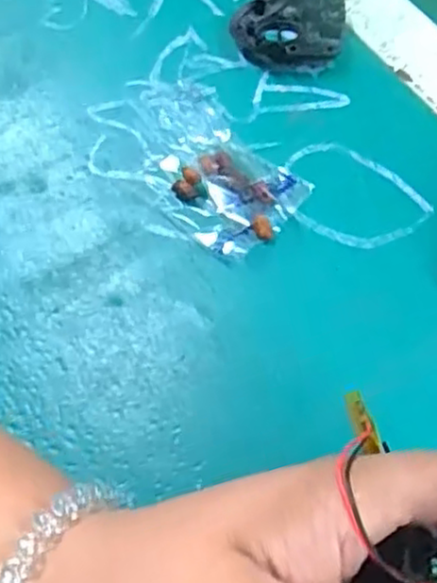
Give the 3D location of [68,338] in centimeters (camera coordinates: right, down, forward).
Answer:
(-6.4, 1.9, 30.7)

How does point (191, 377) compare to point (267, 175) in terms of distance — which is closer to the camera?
point (191, 377)

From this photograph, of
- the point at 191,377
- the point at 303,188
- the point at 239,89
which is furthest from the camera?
the point at 239,89

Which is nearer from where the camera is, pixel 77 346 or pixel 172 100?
pixel 77 346

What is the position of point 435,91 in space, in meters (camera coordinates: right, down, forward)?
(0.111, -0.103, 0.347)

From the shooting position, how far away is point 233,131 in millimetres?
344

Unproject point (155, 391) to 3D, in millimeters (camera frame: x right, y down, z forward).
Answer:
(-25, 40, 290)

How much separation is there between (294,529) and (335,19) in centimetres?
28.5

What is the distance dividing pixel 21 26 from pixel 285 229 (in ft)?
0.673

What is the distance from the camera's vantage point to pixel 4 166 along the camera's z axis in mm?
352

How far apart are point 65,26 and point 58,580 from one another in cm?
31.2

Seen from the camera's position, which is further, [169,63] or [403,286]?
[169,63]

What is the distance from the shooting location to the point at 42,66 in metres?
0.380

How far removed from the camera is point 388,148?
1.083 feet

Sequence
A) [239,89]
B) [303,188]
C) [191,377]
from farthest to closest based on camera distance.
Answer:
1. [239,89]
2. [303,188]
3. [191,377]

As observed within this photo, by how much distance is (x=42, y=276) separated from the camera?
0.321 meters

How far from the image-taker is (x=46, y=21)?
0.393 m

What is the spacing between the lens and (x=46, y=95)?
0.369m

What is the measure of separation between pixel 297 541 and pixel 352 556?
1.3 cm

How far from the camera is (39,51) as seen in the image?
38.5cm

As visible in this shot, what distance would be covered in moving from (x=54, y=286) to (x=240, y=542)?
181 millimetres

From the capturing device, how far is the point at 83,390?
0.295 m

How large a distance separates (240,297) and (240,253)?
21 mm
